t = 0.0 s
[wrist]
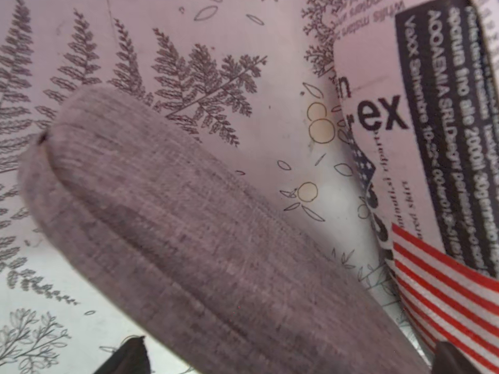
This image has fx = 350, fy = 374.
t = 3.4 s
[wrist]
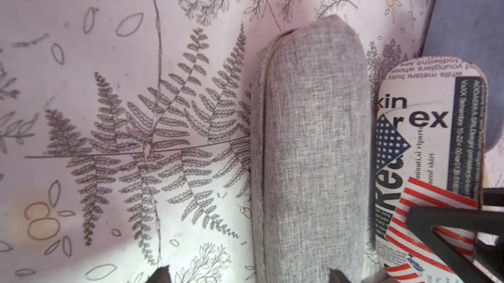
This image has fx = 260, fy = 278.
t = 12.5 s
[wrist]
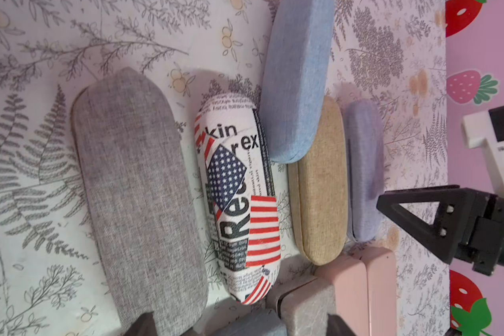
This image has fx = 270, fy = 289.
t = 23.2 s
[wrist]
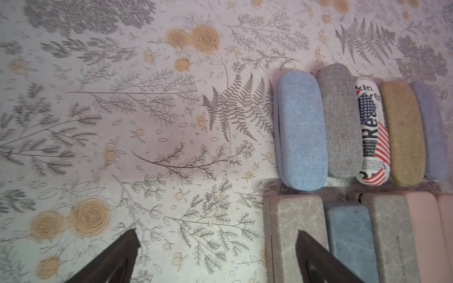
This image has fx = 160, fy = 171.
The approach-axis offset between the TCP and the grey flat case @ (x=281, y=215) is 7 centimetres.
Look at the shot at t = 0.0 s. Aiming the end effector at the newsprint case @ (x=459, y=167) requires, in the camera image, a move up.
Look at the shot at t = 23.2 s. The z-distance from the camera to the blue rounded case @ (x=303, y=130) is 20 centimetres.
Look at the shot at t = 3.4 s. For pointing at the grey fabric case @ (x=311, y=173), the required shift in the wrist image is up.
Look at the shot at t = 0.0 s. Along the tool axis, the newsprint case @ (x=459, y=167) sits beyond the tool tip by 2 centimetres.
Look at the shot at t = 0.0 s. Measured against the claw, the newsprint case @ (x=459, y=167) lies right.
